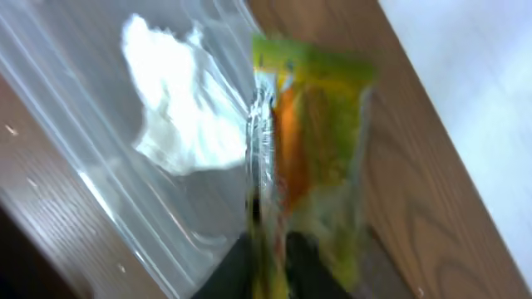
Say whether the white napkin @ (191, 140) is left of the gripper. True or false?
True.

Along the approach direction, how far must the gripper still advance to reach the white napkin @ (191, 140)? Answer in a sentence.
Ignoring sideways offset, the white napkin @ (191, 140) is ahead of the fingertips along the approach axis by 14.6 centimeters.

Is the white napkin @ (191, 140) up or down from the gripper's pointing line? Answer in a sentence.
In the gripper's frame, the vertical direction toward the white napkin @ (191, 140) is down.

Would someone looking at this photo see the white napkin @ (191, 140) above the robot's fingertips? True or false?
True.

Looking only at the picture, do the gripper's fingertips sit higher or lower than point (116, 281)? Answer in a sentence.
The gripper's fingertips are higher in the picture.

